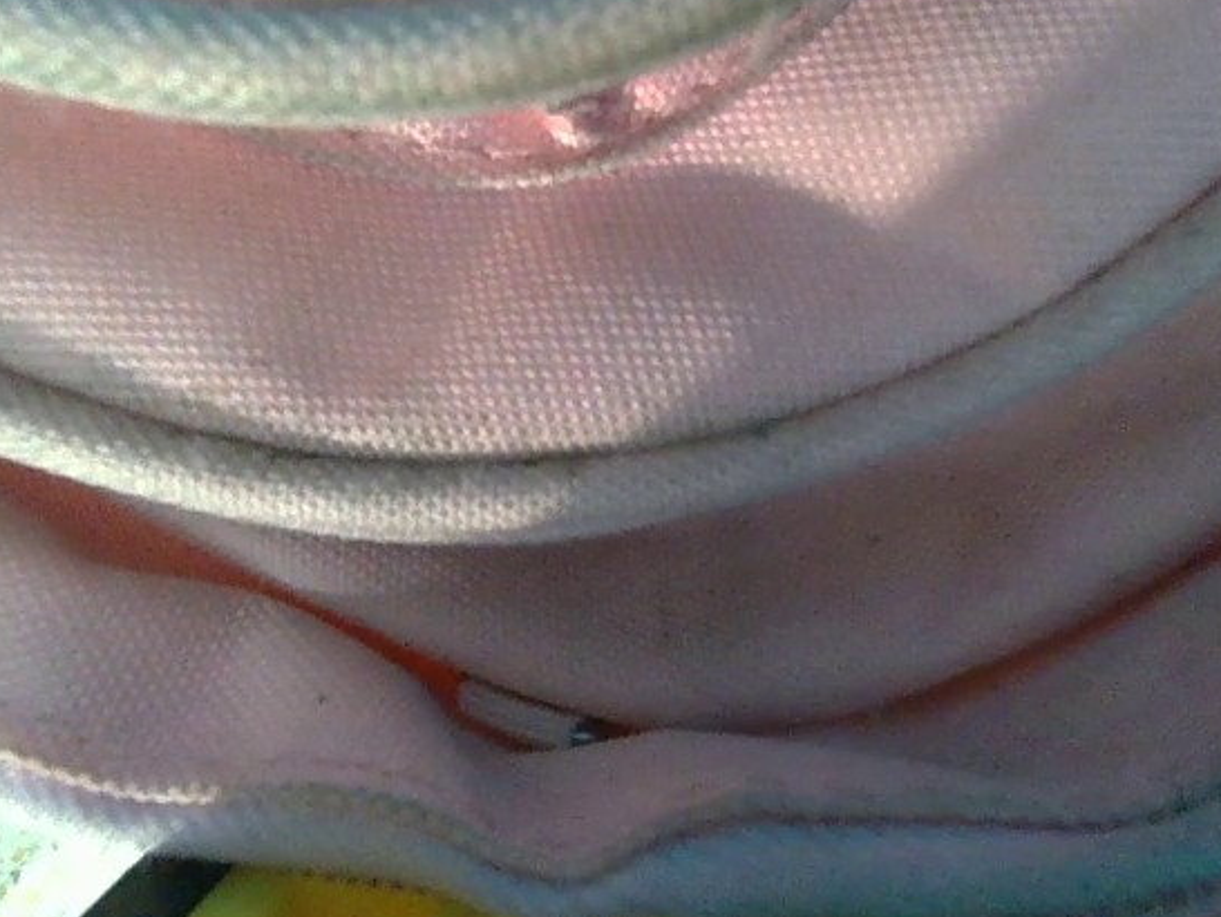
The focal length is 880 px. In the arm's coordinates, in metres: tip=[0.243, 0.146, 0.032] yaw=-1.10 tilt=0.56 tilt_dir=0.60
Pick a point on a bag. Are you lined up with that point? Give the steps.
Bag: pixel (627, 390)
Spot straight below the gripper: (651, 729)
Error right in the picture ≈ 0.000 m
Error up in the picture ≈ 0.034 m
Picture right, in the arm's axes = (cos(yaw), sin(yaw)) = (cos(-1.10), sin(-1.10)) = (0.454, -0.891)
Picture up, in the arm's axes = (-sin(yaw), cos(yaw)) = (0.891, 0.454)
Move = error right × picture right + error up × picture up = 0.000 × (0.454, -0.891) + 0.034 × (0.891, 0.454) = (0.030, 0.015) m
Goal = tip + move = (0.243, 0.146) + (0.030, 0.015) = (0.273, 0.161) m
Length of the move = √(0.030² + 0.015²) = 0.034 m
Lined up (within 0.02 m)? 0.034 ≥ 0.02, so no
